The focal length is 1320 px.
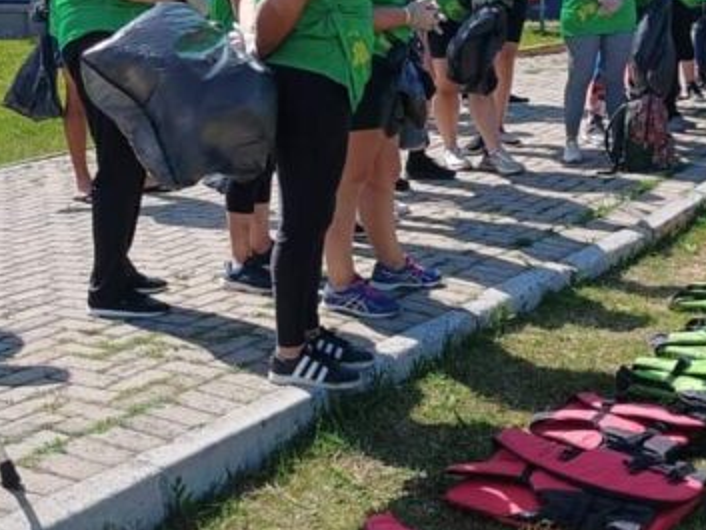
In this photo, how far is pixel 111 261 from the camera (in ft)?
19.0

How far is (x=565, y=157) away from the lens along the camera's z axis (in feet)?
32.0

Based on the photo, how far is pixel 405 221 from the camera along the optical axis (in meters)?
7.83

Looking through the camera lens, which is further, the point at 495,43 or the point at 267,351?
the point at 495,43

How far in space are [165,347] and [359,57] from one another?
148cm

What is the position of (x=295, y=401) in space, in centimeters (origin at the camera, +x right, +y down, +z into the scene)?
(-20, 47, 461)

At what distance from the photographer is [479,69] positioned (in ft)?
27.8

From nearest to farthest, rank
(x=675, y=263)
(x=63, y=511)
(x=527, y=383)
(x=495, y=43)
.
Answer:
(x=63, y=511) < (x=527, y=383) < (x=675, y=263) < (x=495, y=43)

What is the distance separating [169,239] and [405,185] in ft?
6.03

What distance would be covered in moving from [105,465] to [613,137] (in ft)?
19.5

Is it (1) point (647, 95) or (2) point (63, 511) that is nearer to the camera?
(2) point (63, 511)

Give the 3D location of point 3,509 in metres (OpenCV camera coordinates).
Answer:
(-0.99, 0.69, 3.84)

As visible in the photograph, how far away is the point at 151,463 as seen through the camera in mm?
4078

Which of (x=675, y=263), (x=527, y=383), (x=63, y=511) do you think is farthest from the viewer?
(x=675, y=263)

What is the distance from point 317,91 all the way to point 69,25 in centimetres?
159

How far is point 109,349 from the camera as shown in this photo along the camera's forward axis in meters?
5.41

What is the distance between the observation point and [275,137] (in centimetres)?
452

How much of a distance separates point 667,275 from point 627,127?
99.7 inches

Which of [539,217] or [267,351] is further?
[539,217]

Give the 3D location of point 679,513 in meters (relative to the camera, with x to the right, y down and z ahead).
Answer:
(0.96, 0.73, 3.84)

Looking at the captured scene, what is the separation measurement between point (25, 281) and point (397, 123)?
7.12ft

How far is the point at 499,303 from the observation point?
233 inches

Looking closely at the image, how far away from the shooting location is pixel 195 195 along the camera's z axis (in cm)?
916
